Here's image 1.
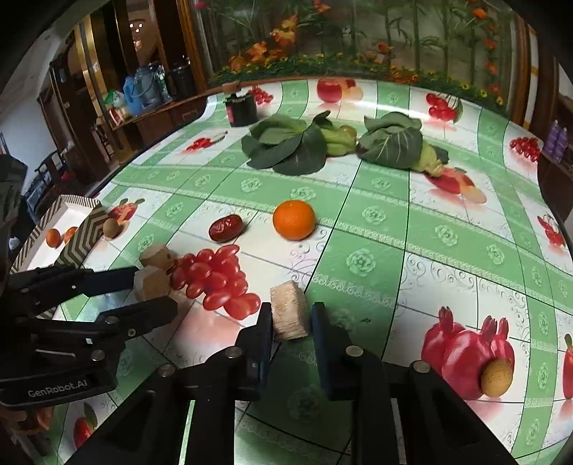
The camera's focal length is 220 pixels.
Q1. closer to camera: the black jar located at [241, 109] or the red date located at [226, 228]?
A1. red date

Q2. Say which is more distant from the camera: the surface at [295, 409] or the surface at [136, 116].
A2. surface at [136, 116]

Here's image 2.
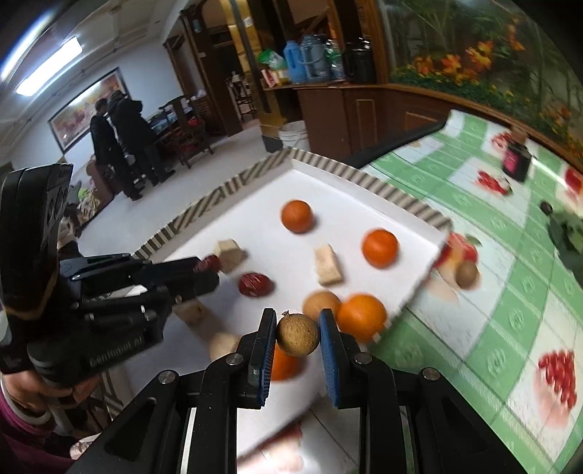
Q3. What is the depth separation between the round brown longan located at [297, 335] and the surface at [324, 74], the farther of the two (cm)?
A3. 95.1

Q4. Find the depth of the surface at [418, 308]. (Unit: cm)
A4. 15.7

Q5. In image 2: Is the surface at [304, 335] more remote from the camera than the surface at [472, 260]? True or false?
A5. false

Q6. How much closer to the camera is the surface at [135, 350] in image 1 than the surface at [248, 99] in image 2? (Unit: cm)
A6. 325.2

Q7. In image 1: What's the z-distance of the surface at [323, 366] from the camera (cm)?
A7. 7.4

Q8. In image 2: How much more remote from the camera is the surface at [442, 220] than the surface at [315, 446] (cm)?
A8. 5.5

